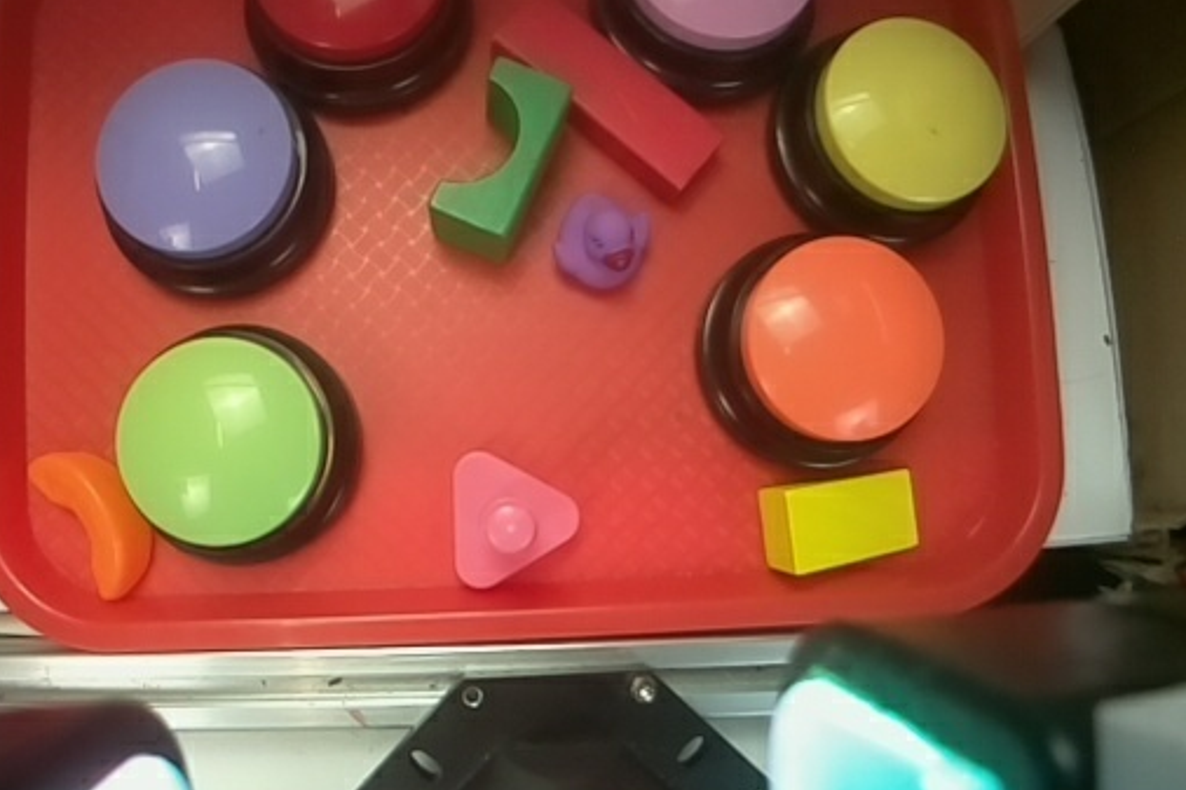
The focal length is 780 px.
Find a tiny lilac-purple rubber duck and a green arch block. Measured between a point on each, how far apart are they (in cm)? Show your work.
Tiny lilac-purple rubber duck: at (601, 242), depth ≈ 27.9 cm
Green arch block: at (530, 160), depth ≈ 27.4 cm
Offset across the image ≈ 3.8 cm
Depth offset = 27.9 - 27.4 = 0.5 cm
Total distance = √(offset across the image² + depth offset²) = √(3.8² + 0.5²) = 3.8 cm
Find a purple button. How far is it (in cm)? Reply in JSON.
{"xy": [207, 160], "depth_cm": 27.3}
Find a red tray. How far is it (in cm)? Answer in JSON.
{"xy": [418, 577], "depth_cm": 29.9}
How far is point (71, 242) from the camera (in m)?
0.31
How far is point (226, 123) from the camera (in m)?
0.27
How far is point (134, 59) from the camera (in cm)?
30.8
